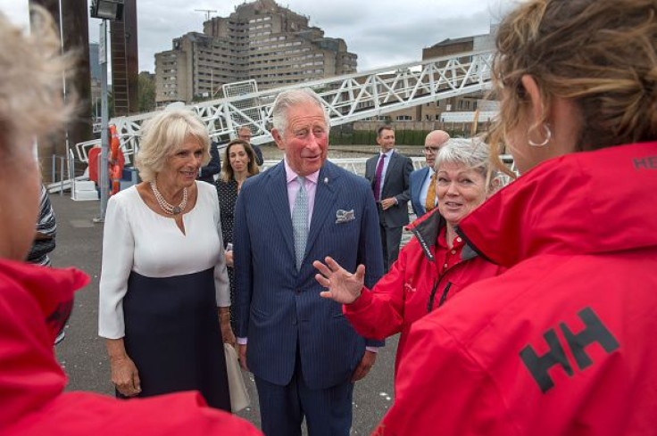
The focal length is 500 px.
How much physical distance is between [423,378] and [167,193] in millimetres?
2010

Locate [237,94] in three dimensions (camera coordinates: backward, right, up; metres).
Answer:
(-15.68, -2.88, 3.90)

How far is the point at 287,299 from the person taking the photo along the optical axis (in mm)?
2332

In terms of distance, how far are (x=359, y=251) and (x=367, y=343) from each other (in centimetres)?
47

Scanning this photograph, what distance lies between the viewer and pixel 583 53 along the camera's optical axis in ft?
2.64

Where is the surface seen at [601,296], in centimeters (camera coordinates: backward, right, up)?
(-74, 40, -12)

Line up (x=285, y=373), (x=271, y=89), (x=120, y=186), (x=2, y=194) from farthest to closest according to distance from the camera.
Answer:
1. (x=271, y=89)
2. (x=120, y=186)
3. (x=285, y=373)
4. (x=2, y=194)

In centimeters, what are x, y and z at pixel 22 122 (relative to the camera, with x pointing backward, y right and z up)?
(-62, -38, 12)

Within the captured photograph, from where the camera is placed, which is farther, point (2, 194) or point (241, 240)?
point (241, 240)

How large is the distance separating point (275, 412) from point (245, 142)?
10.4 ft

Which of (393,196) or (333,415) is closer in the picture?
(333,415)

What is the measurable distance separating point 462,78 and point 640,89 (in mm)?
16130

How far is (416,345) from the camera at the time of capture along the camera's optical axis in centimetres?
82

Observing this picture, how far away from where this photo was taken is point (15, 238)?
0.69 m

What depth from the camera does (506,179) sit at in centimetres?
323

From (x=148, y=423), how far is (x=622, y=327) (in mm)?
655

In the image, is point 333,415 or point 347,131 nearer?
point 333,415

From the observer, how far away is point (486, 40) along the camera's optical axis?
3.51 feet

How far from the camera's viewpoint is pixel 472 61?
15.9 m

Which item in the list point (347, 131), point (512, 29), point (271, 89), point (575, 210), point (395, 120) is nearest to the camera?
point (575, 210)

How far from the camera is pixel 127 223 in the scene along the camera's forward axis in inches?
92.0

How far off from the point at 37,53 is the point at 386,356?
4115 millimetres

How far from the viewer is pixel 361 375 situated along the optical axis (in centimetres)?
253
